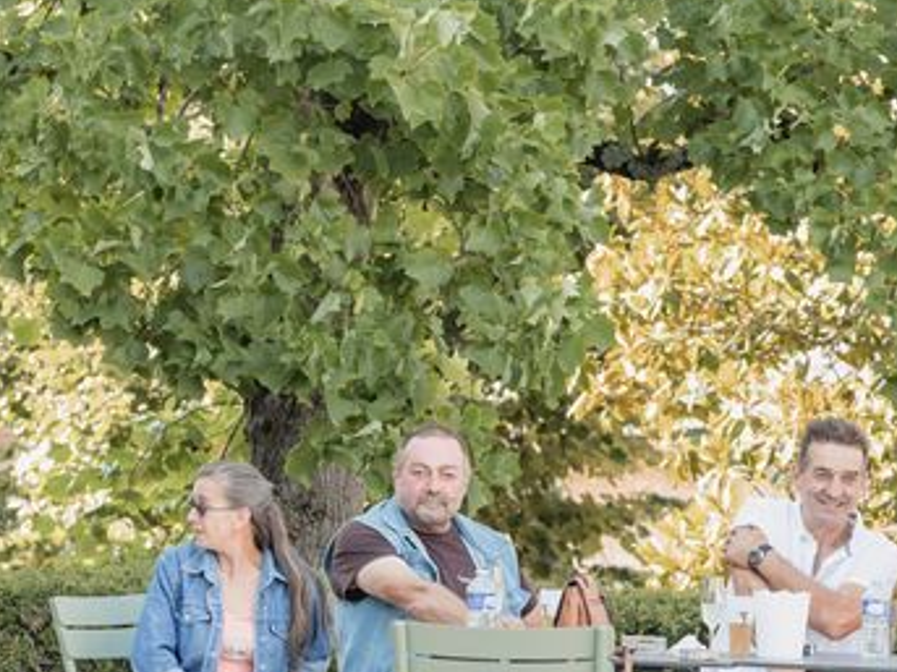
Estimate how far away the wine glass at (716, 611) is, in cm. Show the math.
Opposite edges: (715, 576), (712, 646)
Real span ≈ 18.7 cm
Span in pixels = √((715 - 712)² + (646 - 576)²) = 70 px
Focal length ≈ 5200 px
Depth = focal length × real span / span in pixels = 5200 × 18.7 / 70 = 1389.1 cm
